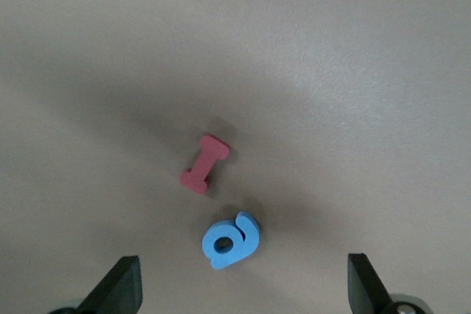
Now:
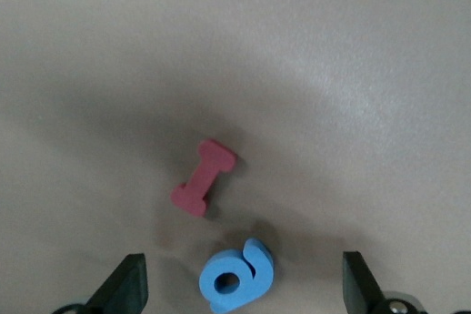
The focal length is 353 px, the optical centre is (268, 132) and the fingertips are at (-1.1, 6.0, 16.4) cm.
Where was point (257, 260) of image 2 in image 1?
[247, 227]
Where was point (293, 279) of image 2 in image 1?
[275, 242]
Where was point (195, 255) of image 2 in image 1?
[198, 223]
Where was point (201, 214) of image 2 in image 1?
[203, 192]
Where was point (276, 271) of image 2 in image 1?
[262, 235]
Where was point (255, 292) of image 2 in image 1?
[245, 252]
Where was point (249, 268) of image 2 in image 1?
[240, 233]
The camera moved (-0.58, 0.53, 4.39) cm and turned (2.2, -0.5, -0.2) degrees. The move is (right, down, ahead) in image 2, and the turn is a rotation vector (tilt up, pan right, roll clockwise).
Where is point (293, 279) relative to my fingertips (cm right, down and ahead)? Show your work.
Match in image 1: (275, 242)
Lens distortion: small
Without the rotation = (275, 242) rotated by (-2.2, 0.5, 0.2) degrees = (278, 257)
Parallax in y = 257 - 279 = -22 px
Pixels from centre = 257 - 132 = 125 px
Depth = (focal length · move down - pixels from centre · move ahead) / parallax = (353 · 0.53 - 125 · 4.39) / (-22) = (187.09 - 548.75) / (-22) = -361.66 / (-22) = 16.4 cm
Right of the camera = (x - centre x) · depth / focal length = (293 - 268) · 16.4 / 353 = 1.2 cm
Down from the camera = (y - centre y) · depth / focal length = (279 - 132) · 16.4 / 353 = 6.8 cm
Offset = (right, down, depth) - fingertips = (1.2, 6.8, 16.4) - (-1.1, 6.0, 16.4) = (2.3, 0.8, 0.0) cm
If I closed now, would that point be between the fingertips? maybe
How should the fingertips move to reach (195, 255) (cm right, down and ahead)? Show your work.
Match in image 1: (198, 223)
Lens distortion: small
Without the rotation = (198, 223) rotated by (-2.2, 0.5, 0.2) degrees = (200, 237)
Parallax in y = 237 - 255 = -18 px
Pixels from centre = 237 - 132 = 105 px
Depth = (focal length · move down - pixels from centre · move ahead) / parallax = (353 · 0.53 - 105 · 4.39) / (-18) = (187.09 - 460.95) / (-18) = -273.86 / (-18) = 15.2 cm
Right of the camera = (x - centre x) · depth / focal length = (195 - 268) · 15.2 / 353 = -3.1 cm
Down from the camera = (y - centre y) · depth / focal length = (255 - 132) · 15.2 / 353 = 5.3 cm
Offset = (right, down, depth) - fingertips = (-3.1, 5.3, 15.2) - (-1.1, 6.0, 16.4) = (-2.0, -0.7, -1.2) cm
If I closed now, would that point be between the fingertips? maybe
